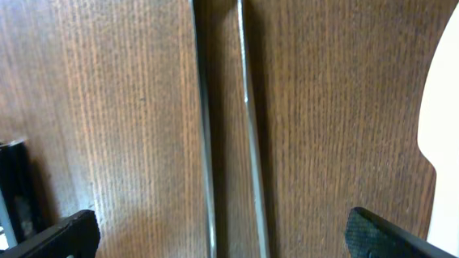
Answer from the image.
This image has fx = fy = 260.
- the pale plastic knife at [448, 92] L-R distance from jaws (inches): 4 to the right
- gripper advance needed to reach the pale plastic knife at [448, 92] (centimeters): 5
